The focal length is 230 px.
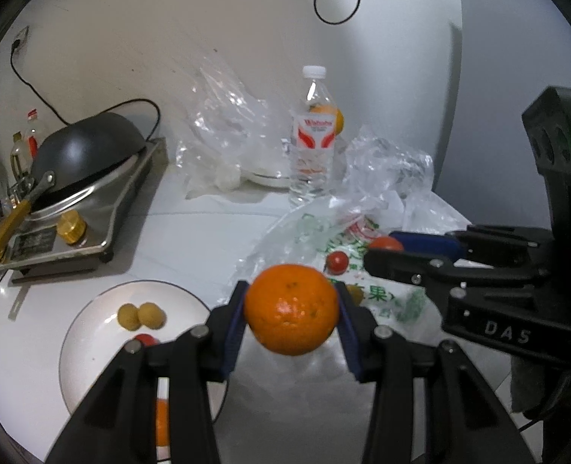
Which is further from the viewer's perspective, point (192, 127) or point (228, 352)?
point (192, 127)

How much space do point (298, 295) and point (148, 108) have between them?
63.4 centimetres

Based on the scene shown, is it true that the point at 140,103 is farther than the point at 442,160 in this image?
No

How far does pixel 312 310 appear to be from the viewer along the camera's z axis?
89 mm

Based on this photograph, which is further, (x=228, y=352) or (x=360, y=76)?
(x=360, y=76)

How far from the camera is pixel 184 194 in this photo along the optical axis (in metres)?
0.417

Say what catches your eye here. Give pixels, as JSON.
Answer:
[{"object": "white plate", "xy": [84, 326]}, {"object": "orange fruit", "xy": [162, 421]}, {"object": "red tomato", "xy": [146, 339]}]

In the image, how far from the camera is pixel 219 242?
309mm

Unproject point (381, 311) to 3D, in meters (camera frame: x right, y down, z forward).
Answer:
(0.102, 0.085, 0.222)

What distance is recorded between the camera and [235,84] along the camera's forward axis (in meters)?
0.270

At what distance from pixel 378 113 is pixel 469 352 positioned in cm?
70.8

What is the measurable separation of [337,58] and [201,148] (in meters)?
0.484

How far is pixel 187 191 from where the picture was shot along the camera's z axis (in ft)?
1.328

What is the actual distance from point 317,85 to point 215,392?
35.9 cm

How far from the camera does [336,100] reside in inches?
23.12

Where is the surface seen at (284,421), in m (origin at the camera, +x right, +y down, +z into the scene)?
(-0.002, 0.148, 0.135)

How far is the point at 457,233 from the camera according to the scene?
125mm

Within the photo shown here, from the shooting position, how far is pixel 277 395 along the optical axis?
0.153 m
